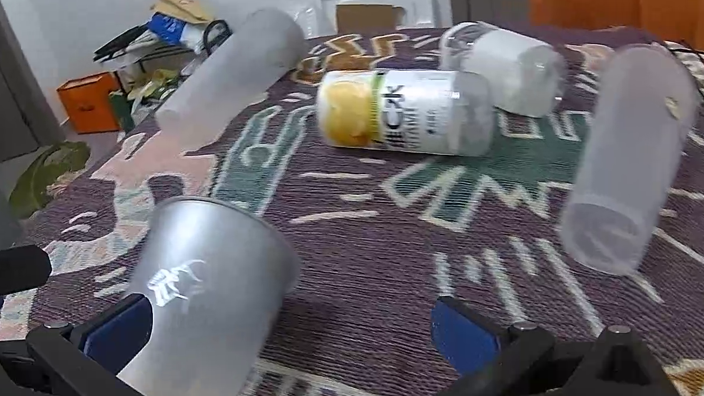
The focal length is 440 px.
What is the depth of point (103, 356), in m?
0.098
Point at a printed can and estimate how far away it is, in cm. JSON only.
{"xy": [405, 114], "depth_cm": 29.0}
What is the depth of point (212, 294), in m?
0.180
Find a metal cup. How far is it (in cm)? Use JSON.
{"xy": [205, 293], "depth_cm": 17.9}
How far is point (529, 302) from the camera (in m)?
0.199
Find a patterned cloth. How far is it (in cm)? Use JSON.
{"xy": [393, 276], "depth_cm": 24.0}
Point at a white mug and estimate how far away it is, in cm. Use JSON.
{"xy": [505, 70], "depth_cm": 30.5}
